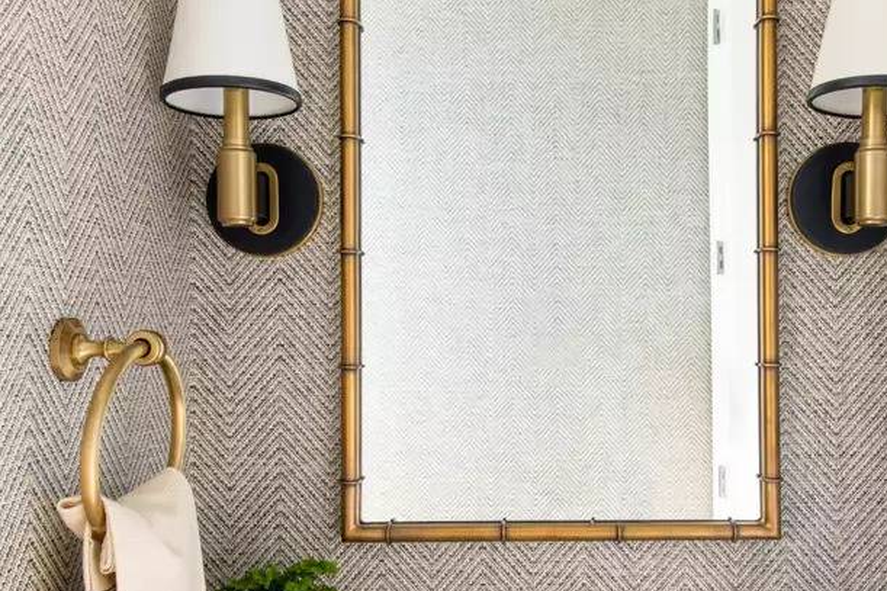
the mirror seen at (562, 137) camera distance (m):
1.52
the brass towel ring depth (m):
1.17
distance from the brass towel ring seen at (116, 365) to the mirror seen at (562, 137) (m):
0.60
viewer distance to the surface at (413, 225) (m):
1.52
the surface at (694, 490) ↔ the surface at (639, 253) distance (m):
0.29
